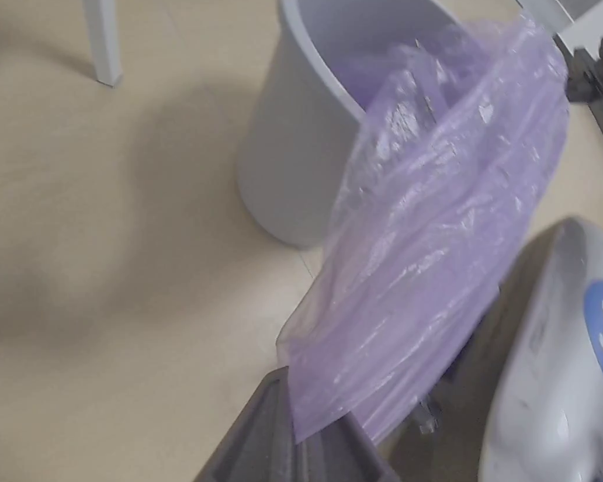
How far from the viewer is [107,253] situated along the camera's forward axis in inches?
11.24

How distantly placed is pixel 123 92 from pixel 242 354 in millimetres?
357

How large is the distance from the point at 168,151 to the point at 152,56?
161 mm

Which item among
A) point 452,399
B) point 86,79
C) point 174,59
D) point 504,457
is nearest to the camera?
point 504,457

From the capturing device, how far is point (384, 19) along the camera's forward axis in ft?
0.828

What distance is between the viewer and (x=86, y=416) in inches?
9.40

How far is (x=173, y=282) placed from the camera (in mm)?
308

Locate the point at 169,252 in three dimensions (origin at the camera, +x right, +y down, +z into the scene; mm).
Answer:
(-144, 14, 313)

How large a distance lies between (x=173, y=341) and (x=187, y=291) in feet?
0.179

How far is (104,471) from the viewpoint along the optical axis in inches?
9.06

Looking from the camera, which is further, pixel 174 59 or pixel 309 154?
pixel 174 59

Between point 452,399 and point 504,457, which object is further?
point 452,399

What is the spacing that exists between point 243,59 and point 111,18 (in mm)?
214

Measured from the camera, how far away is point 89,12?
0.713 ft

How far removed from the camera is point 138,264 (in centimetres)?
29.7

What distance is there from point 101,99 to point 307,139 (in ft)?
1.012

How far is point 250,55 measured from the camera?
420 mm

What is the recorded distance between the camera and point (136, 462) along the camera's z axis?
246 mm

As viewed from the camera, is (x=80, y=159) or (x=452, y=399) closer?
(x=452, y=399)

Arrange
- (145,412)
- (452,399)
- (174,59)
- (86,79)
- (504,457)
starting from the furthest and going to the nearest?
(174,59) → (86,79) → (145,412) → (452,399) → (504,457)

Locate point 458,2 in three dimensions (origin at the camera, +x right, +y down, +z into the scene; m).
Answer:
(0.618, -0.908, 0.880)

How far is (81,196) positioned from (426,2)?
0.413 m

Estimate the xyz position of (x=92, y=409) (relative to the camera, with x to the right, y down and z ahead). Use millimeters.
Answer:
(-206, 173, 243)
